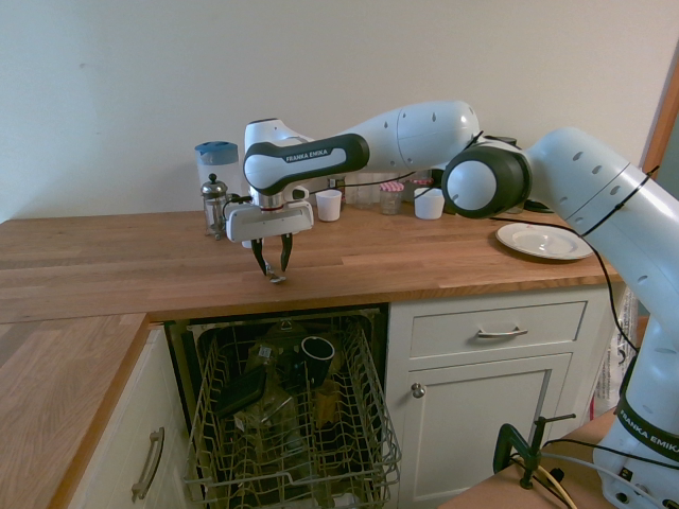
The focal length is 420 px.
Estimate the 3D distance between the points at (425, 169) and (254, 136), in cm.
37.1
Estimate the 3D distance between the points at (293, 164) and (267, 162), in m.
0.051
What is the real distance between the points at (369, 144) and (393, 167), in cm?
5.5
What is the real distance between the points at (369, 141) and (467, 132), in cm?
15.3
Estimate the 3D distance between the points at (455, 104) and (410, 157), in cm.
10.2
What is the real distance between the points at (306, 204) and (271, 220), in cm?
8.8
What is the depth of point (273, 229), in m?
0.962
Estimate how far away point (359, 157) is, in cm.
69.0
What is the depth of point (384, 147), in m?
0.687
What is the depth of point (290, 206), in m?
0.949
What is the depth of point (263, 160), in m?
0.757
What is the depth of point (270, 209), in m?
0.930
